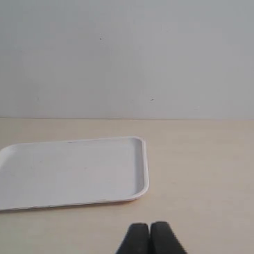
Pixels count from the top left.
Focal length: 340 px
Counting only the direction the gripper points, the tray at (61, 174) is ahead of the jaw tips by 40 cm.
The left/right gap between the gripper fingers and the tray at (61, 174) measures 13 cm left.
